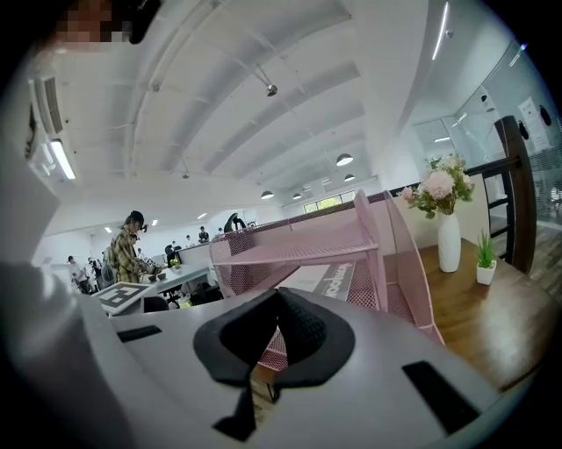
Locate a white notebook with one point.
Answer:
(321,279)

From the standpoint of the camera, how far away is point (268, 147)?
3854 mm

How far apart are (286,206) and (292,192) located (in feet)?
2.349

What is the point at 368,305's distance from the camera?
0.116 meters

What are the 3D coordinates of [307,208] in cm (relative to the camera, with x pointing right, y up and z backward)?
(128.9, 61.0, -583.0)

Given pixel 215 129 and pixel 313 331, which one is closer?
pixel 313 331

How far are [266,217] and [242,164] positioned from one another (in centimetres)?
245.9

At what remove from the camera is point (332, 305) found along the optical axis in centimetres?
7.1

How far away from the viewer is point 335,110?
104.34 inches

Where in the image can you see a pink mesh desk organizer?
[303,248]

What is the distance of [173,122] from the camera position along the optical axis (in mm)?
1968

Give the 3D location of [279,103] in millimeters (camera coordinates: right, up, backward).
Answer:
(17, 2674, -2391)

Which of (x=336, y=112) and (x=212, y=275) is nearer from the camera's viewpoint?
(x=212, y=275)

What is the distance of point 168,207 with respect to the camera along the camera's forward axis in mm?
3681

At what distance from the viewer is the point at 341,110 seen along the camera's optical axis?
102.95 inches

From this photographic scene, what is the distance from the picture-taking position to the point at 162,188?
11.214 feet

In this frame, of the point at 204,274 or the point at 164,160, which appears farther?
the point at 164,160

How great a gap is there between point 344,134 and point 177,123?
4.526m

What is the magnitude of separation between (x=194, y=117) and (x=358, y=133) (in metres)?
4.580
